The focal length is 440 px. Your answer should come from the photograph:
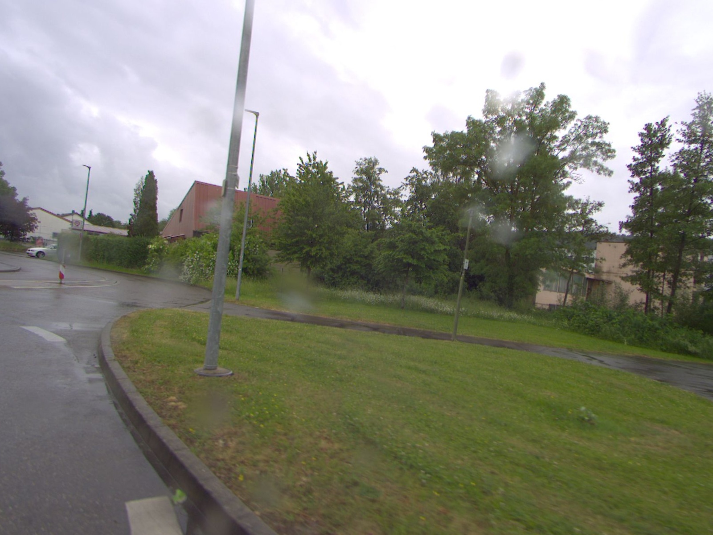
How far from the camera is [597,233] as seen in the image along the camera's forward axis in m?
37.4

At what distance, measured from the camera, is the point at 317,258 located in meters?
23.4

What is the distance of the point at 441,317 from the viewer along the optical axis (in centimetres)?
2185

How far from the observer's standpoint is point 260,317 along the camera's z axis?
15179mm

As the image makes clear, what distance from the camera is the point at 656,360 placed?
1710 centimetres

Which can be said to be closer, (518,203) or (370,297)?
(370,297)

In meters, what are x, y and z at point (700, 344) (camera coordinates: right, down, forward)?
(15.85, 3.41, 19.65)

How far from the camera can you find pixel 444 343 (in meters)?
12.6

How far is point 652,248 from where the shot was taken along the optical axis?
2232 centimetres

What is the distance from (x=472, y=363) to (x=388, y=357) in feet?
6.65

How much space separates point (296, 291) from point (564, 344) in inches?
563

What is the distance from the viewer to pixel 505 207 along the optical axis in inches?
1039

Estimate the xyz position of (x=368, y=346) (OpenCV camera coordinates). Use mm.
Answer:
(281, 1767, 10148)

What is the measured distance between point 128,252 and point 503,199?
2741 cm

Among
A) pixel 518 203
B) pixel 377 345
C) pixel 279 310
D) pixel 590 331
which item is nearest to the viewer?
pixel 377 345

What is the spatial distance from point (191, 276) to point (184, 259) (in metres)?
2.50

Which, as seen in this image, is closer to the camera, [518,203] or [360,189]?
[518,203]

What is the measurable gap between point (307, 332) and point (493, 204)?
24521 millimetres

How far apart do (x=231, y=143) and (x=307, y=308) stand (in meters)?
13.8

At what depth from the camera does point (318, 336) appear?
35.2 ft

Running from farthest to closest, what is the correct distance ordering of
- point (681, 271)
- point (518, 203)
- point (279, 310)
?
point (518, 203) > point (681, 271) > point (279, 310)

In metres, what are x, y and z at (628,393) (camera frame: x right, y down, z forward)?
(5.35, 2.38, 8.39)

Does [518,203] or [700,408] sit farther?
[518,203]
